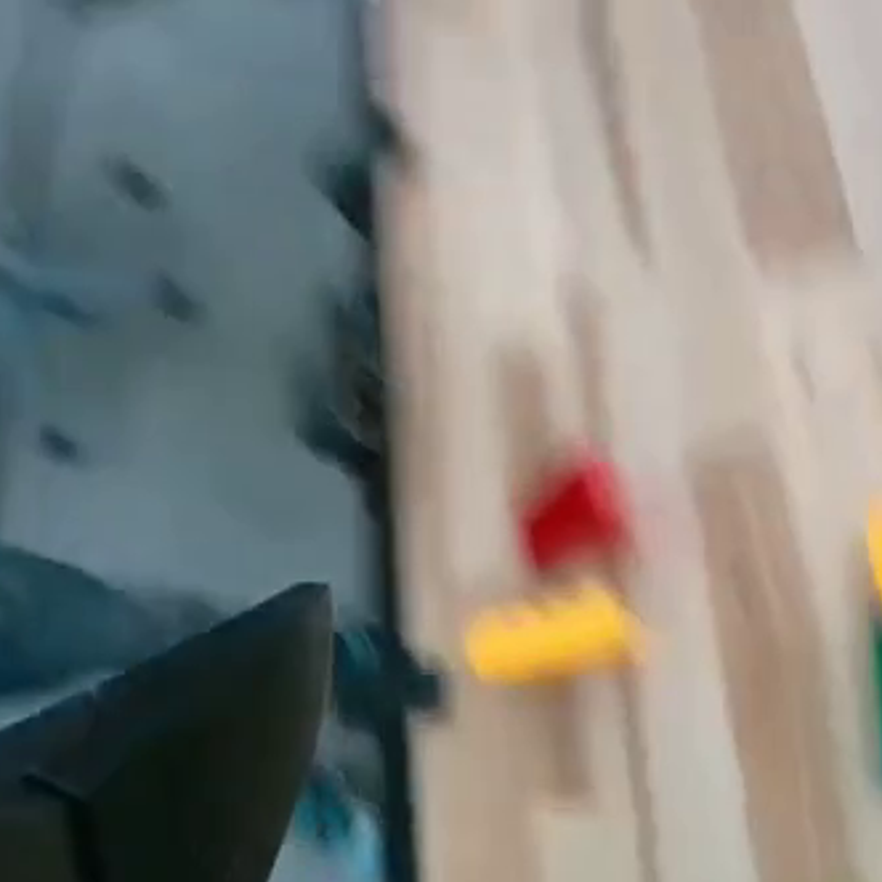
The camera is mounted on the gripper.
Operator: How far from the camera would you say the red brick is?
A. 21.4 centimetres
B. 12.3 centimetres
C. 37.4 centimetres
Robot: C
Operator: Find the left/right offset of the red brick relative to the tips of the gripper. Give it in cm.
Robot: 0.2 centimetres to the left
